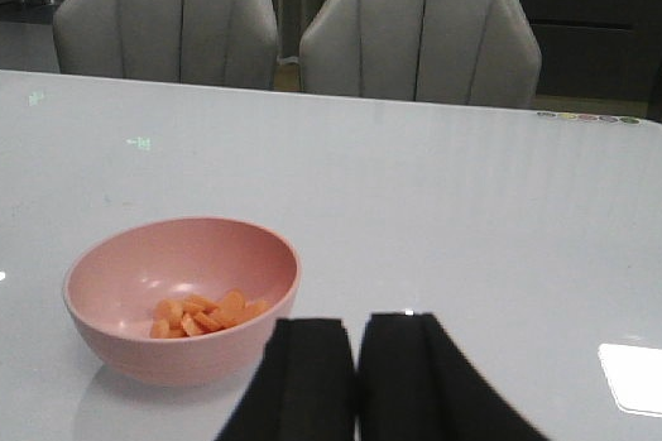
the bowl at (x=152, y=263) distance to camera:
414 mm
left or right the bowl at (x=152, y=263):
left
